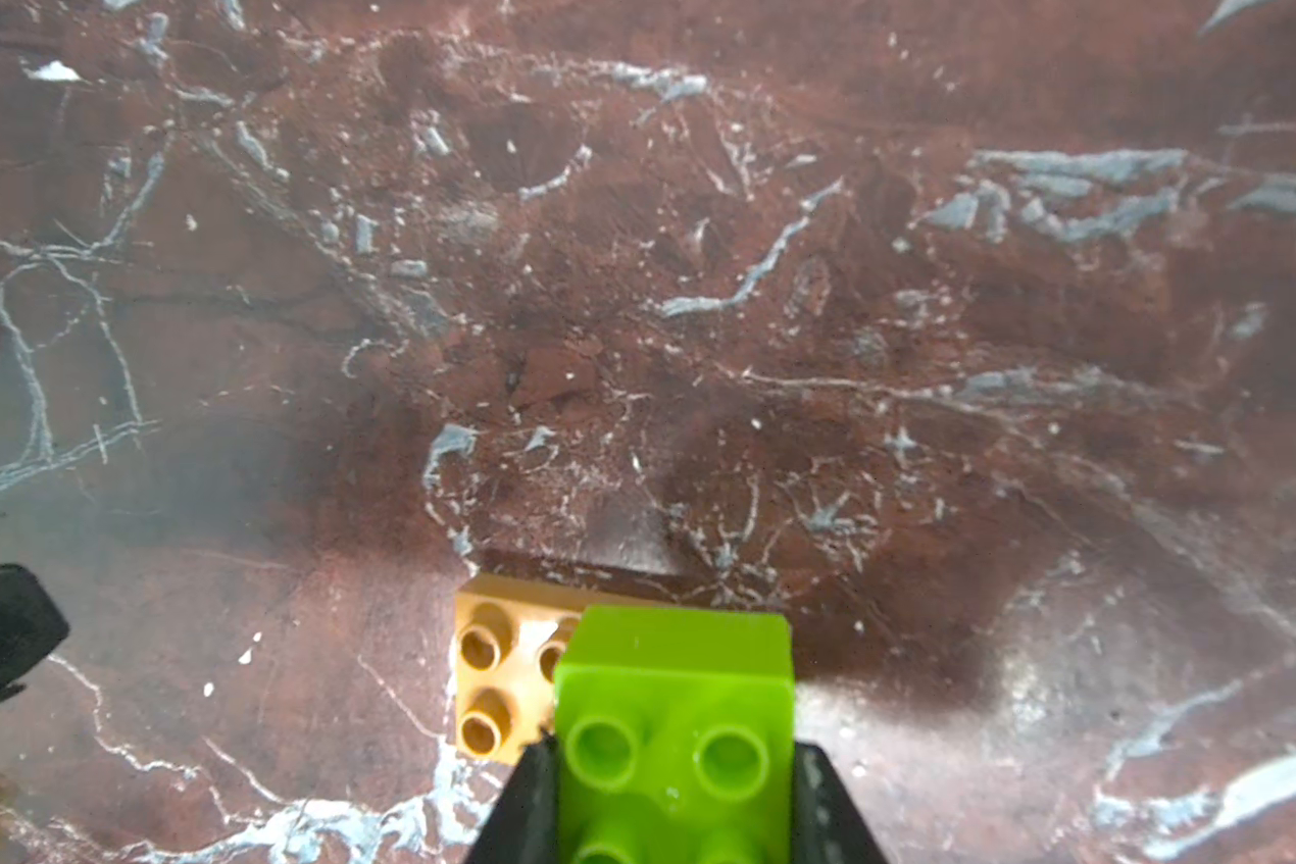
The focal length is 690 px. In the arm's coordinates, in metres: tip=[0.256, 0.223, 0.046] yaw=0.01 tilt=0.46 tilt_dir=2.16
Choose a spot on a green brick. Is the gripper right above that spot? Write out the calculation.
Green brick: at (677, 672)
Where the gripper would land: (673, 777)
Gap right in the picture ≈ 0.001 m
Gap up in the picture ≈ 0.017 m
Picture right, in the arm's axes = (cos(yaw), sin(yaw)) = (cos(0.01), sin(0.01)) = (1.000, 0.010)
Picture up, in the arm's axes = (-sin(yaw), cos(yaw)) = (-0.010, 1.000)
Move = gap right × picture right + gap up × picture up = 0.001 × (1.000, 0.010) + 0.017 × (-0.010, 1.000) = (0.001, 0.017) m
Goal = tip + move = (0.256, 0.223) + (0.001, 0.017) = (0.257, 0.240) m
Length of the move = √(0.001² + 0.017²) = 0.017 m
Lined up (within 0.02 m)? 0.017 < 0.02, so yes
